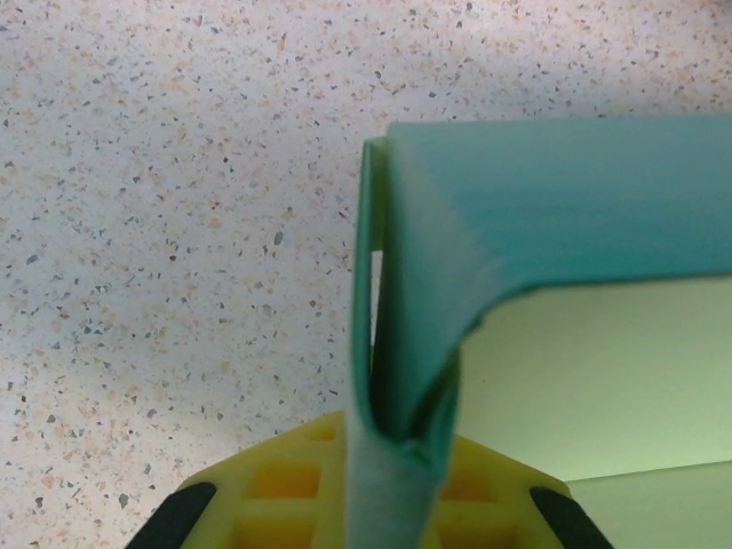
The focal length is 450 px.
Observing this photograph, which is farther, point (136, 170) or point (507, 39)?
point (507, 39)

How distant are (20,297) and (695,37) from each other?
309 mm

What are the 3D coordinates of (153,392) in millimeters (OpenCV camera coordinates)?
(-76, 42, 158)

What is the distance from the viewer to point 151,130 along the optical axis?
18.6cm

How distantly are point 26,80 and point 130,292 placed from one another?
0.362 feet

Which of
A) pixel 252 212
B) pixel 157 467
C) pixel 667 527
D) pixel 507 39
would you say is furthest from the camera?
pixel 507 39

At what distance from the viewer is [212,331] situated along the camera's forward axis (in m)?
0.16

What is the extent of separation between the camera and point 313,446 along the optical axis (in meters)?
0.07

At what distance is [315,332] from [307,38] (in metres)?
0.13

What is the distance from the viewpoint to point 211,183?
180 millimetres

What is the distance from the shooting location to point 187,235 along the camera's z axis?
174mm

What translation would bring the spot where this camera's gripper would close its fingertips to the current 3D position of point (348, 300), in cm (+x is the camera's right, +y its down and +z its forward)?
(-0.8, -2.4, 7.5)

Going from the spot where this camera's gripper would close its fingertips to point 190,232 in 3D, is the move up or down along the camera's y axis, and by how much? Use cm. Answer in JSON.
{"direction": "up", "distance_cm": 5.0}

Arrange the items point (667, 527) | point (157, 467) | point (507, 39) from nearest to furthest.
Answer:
point (667, 527)
point (157, 467)
point (507, 39)

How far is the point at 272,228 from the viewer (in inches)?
6.91

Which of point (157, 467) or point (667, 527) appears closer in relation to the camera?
point (667, 527)

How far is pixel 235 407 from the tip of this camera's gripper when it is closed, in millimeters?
81

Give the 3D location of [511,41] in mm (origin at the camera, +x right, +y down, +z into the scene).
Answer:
(67, -106, 201)

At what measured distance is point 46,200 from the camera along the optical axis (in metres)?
0.18

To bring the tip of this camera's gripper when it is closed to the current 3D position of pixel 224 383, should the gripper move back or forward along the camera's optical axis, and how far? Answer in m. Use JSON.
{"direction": "forward", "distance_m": 0.066}

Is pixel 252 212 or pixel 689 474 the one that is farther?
pixel 252 212

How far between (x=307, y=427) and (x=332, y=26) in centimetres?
18.5

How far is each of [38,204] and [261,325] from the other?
0.342ft

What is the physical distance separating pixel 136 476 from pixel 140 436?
0.043 ft

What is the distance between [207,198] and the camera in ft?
0.58

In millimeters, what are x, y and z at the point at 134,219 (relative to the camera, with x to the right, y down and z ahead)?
(-92, -22, 175)

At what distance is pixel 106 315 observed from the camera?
0.17m
